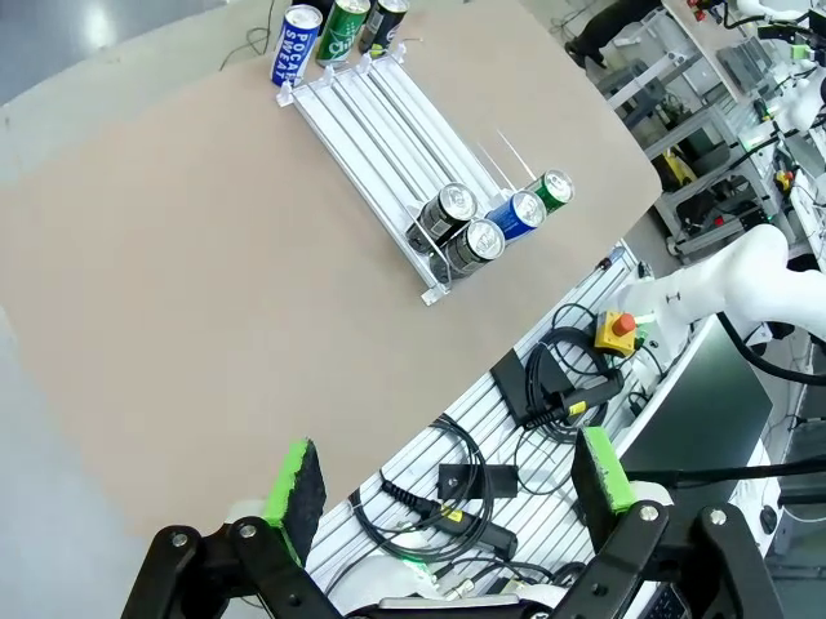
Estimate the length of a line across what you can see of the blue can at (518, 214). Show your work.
True size ≈ 4.8 cm
Edges: (507, 200), (531, 231)
Size in pixels = √((531 − 507)² + (231 − 200)²) = 39 px
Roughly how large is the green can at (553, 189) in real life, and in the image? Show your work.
True size ≈ 5.0 cm
Edges: (541, 175), (565, 204)
Size in pixels = √((565 − 541)² + (204 − 175)²) = 38 px
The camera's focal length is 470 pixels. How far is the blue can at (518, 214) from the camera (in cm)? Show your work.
Distance from the camera = focal length × true size ÷ size in pixels = 470 × 4.8 ÷ 39 = 57.8 cm
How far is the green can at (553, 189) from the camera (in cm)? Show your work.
Distance from the camera = focal length × true size ÷ size in pixels = 470 × 5.0 ÷ 38 = 61.8 cm
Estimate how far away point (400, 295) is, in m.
0.627
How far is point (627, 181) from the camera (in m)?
0.900
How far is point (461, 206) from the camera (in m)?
0.546
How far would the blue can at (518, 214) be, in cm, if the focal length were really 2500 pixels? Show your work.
Distance from the camera = focal length × true size ÷ size in pixels = 2500 × 4.8 ÷ 39 = 307.7 cm
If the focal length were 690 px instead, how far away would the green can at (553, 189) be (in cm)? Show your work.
Distance from the camera = focal length × true size ÷ size in pixels = 690 × 5.0 ÷ 38 = 90.8 cm
